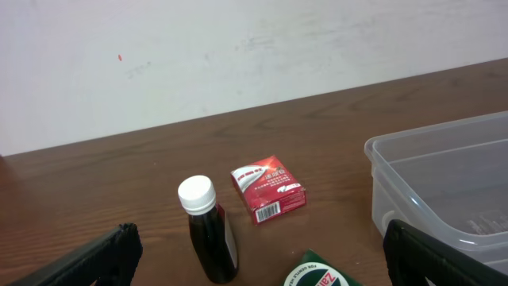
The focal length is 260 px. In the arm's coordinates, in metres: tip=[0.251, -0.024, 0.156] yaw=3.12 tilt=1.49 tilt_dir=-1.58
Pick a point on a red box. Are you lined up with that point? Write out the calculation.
Red box: pixel (271, 190)
Spot straight below the gripper: below the picture
Offset right in the picture ≈ 0.000 m
Offset up in the picture ≈ 0.179 m
Picture right, in the arm's axes = (cos(yaw), sin(yaw)) = (cos(3.12), sin(3.12)) = (-1.000, 0.022)
Picture up, in the arm's axes = (-sin(yaw), cos(yaw)) = (-0.022, -1.000)
Move = offset right × picture right + offset up × picture up = 0.000 × (-1.000, 0.022) + 0.179 × (-0.022, -1.000) = (-0.004, -0.179) m
Target = tip + move = (0.251, -0.024) + (-0.004, -0.179) = (0.247, -0.203) m
Distance to move = √((-0.004)² + (-0.179)²) = 0.179 m
Lined up (within 0.02 m)? 0.179 ≥ 0.02, so no
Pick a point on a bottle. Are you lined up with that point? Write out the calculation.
Bottle: pixel (212, 238)
Spot straight below the gripper: below the picture
Offset right in the picture ≈ -0.054 m
Offset up in the picture ≈ 0.091 m
Picture right, in the arm's axes = (cos(yaw), sin(yaw)) = (cos(3.12), sin(3.12)) = (-1.000, 0.022)
Picture up, in the arm's axes = (-sin(yaw), cos(yaw)) = (-0.022, -1.000)
Move = offset right × picture right + offset up × picture up = -0.054 × (-1.000, 0.022) + 0.091 × (-0.022, -1.000) = (0.052, -0.092) m
Target = tip + move = (0.251, -0.024) + (0.052, -0.092) = (0.303, -0.116) m
Distance to move = √(0.052² + (-0.092)²) = 0.106 m
Lined up (within 0.02 m)? 0.106 ≥ 0.02, so no
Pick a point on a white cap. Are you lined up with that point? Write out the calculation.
White cap: pixel (196, 191)
Spot straight below the gripper: below the picture
Offset right in the picture ≈ -0.059 m
Offset up in the picture ≈ 0.104 m
Picture right, in the arm's axes = (cos(yaw), sin(yaw)) = (cos(3.12), sin(3.12)) = (-1.000, 0.022)
Picture up, in the arm's axes = (-sin(yaw), cos(yaw)) = (-0.022, -1.000)
Move = offset right × picture right + offset up × picture up = -0.059 × (-1.000, 0.022) + 0.104 × (-0.022, -1.000) = (0.057, -0.105) m
Target = tip + move = (0.251, -0.024) + (0.057, -0.105) = (0.308, -0.129) m
Distance to move = √(0.057² + (-0.105)²) = 0.119 m
Lined up (within 0.02 m)? 0.119 ≥ 0.02, so no
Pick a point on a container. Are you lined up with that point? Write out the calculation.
Container: pixel (440, 163)
Spot straight below the gripper: below the picture
Offset right in the picture ≈ 0.188 m
Offset up in the picture ≈ 0.165 m
Picture right, in the arm's axes = (cos(yaw), sin(yaw)) = (cos(3.12), sin(3.12)) = (-1.000, 0.022)
Picture up, in the arm's axes = (-sin(yaw), cos(yaw)) = (-0.022, -1.000)
Move = offset right × picture right + offset up × picture up = 0.188 × (-1.000, 0.022) + 0.165 × (-0.022, -1.000) = (-0.192, -0.161) m
Target = tip + move = (0.251, -0.024) + (-0.192, -0.161) = (0.059, -0.185) m
Distance to move = √((-0.192)² + (-0.161)²) = 0.251 m
Lined up (within 0.02 m)? 0.251 ≥ 0.02, so no
